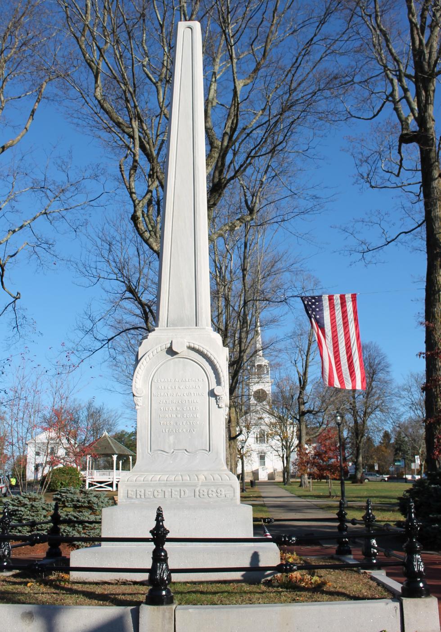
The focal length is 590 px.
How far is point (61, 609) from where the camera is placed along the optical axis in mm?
5273

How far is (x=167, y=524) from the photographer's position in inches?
287

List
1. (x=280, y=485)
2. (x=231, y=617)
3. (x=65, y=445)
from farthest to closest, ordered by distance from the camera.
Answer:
(x=280, y=485)
(x=65, y=445)
(x=231, y=617)

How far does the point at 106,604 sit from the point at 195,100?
7.54 m

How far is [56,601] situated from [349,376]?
10.3 meters

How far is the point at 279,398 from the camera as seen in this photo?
5662 cm

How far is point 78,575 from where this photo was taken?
6.87 m

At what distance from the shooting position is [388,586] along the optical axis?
242 inches

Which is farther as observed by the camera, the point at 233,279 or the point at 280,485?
the point at 280,485

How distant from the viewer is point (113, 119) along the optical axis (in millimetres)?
16125

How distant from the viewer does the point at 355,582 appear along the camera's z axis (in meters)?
6.68

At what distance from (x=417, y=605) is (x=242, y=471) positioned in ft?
171

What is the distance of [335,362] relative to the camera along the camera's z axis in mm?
14859

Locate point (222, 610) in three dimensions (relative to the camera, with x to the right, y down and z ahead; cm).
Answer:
(2, 254, 511)

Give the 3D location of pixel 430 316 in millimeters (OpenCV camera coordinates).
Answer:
(5471, 23, 15430)

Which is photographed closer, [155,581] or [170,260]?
[155,581]

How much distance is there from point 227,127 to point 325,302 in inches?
219

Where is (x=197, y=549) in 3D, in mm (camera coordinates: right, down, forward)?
(-266, 2675, 6793)

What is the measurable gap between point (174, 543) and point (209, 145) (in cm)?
1200

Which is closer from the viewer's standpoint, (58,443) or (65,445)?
(58,443)

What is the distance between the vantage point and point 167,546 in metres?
6.89

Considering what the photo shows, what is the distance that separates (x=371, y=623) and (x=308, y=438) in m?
47.8

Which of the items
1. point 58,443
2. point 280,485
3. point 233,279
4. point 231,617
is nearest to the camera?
point 231,617
